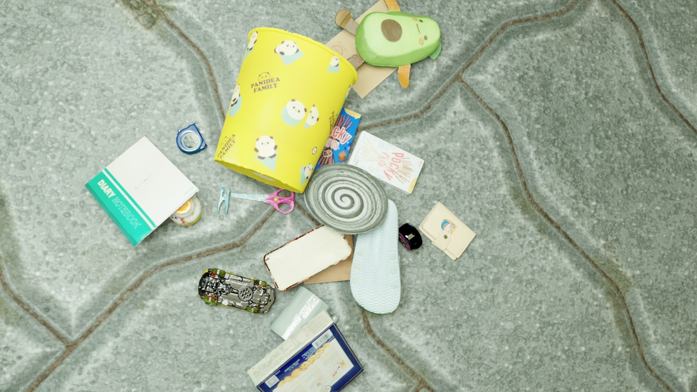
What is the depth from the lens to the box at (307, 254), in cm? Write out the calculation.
Edge pixels: (270, 275), (344, 236)
Physical size parallel to the image plane: about 17.0 cm
Apparent size = sqrt((344 - 270)^2 + (275 - 236)^2) = 84 px
Focal length: about 500 px
Depth = focal length * physical size / apparent size = 500 * 17.0 / 84 = 101.2 cm
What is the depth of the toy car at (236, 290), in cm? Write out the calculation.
Edge pixels: (199, 283), (274, 300)
Physical size parallel to the image plane: about 15.5 cm
Apparent size = sqrt((274 - 199)^2 + (300 - 283)^2) = 77 px
Depth = focal length * physical size / apparent size = 500 * 15.5 / 77 = 100.6 cm
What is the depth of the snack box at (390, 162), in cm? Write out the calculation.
Edge pixels: (354, 146), (417, 177)
Physical size parallel to the image plane: about 15.8 cm
Apparent size = sqrt((417 - 354)^2 + (177 - 146)^2) = 70 px
Depth = focal length * physical size / apparent size = 500 * 15.8 / 70 = 112.9 cm
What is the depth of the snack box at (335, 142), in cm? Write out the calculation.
Edge pixels: (344, 107), (317, 168)
Physical size parallel to the image plane: about 14.4 cm
Apparent size = sqrt((344 - 317)^2 + (168 - 107)^2) = 67 px
Depth = focal length * physical size / apparent size = 500 * 14.4 / 67 = 107.5 cm
